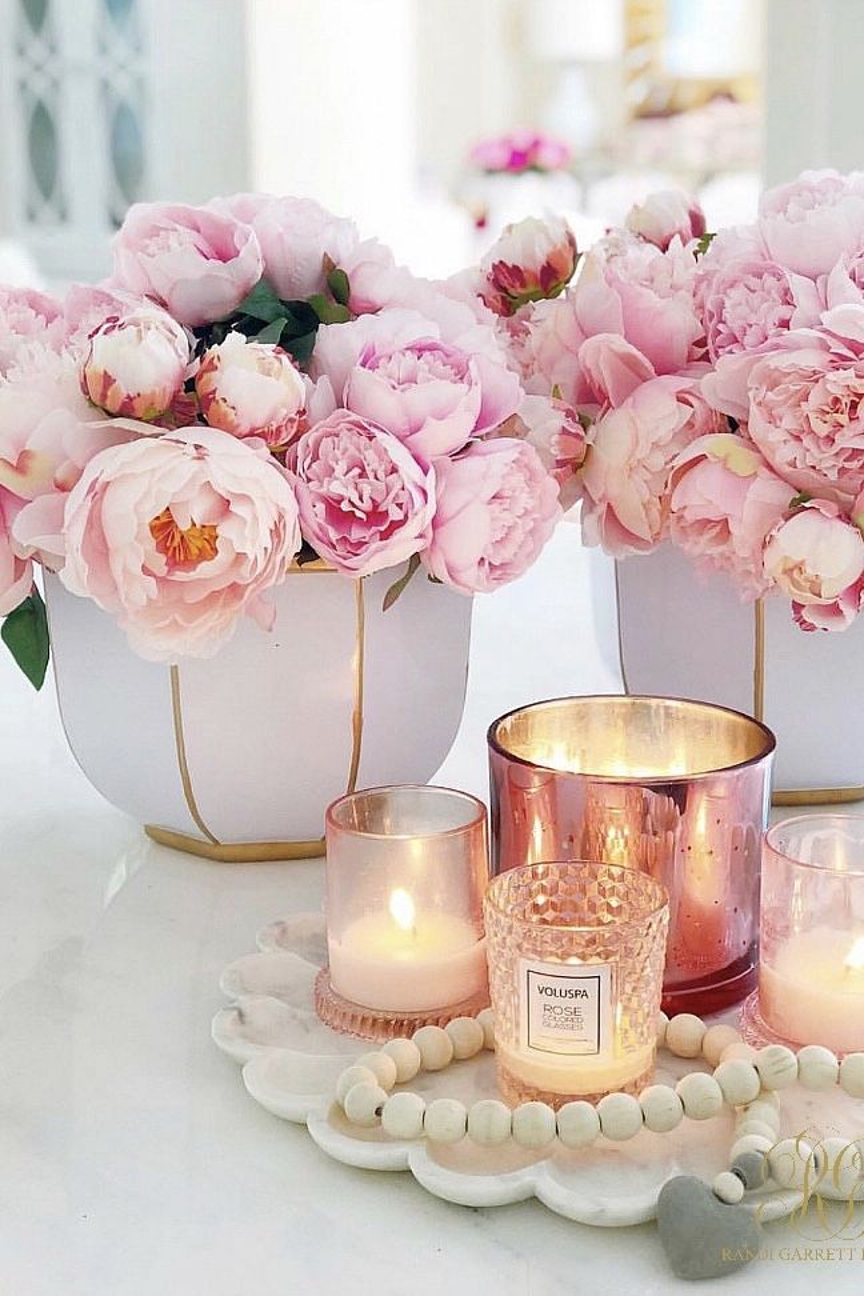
<question>Report the depth difference of the ribbed pink glass votive at pixel 403,910 with respect to the gray heart-shaped stone at pixel 704,1230. Use meters. Leave out the unit.</question>
<answer>0.149</answer>
<question>does the rose gold mercury glass candle holder at pixel 648,819 sit closer to the lens than the white planter with gold rim at pixel 266,712 does</question>
<answer>Yes</answer>
<question>Is the spot at 640,608 nearer the camera than the spot at 430,538, or is it the reverse?</question>
<answer>spot at 430,538</answer>
<question>What's the distance from my viewpoint to the spot at 358,378 (meters)? Leave out the unit.</question>
<answer>1.057</answer>
